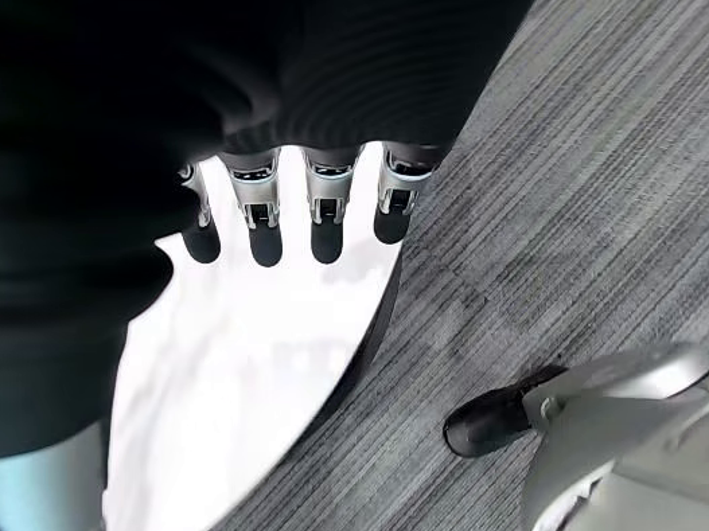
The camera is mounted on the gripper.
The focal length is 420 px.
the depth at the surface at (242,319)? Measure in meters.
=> 0.296
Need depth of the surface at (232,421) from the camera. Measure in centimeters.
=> 29.2
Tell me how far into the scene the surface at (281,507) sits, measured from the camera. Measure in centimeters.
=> 65.1
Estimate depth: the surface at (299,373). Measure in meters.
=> 0.287
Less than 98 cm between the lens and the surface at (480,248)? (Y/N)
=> Y
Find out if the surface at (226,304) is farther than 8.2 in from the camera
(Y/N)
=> Y
